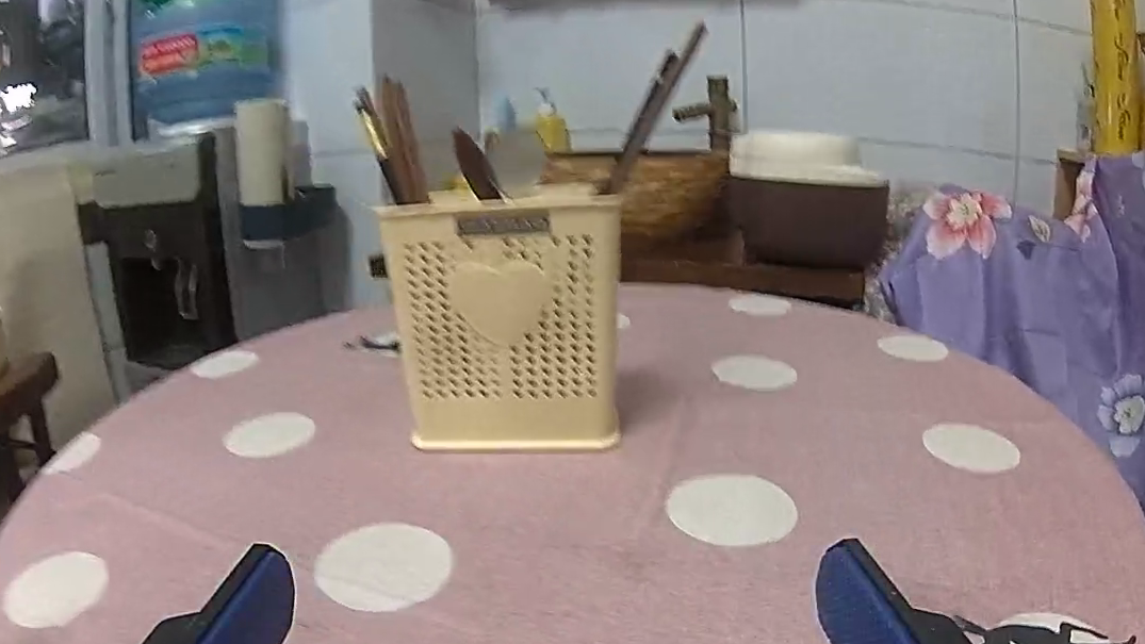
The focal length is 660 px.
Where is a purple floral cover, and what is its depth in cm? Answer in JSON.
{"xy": [1106, 306], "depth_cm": 71.9}
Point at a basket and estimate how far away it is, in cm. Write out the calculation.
Location: (502, 292)
Edges: (396, 319), (616, 319)
Apparent span = 616 - 396 = 220 px
Actual span ~ 13.2 cm
Distance = focal length * actual span / apparent span = 660 * 13.2 / 220 = 39.6 cm
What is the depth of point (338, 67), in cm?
106.3
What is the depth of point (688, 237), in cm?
103.4
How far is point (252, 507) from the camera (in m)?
0.35
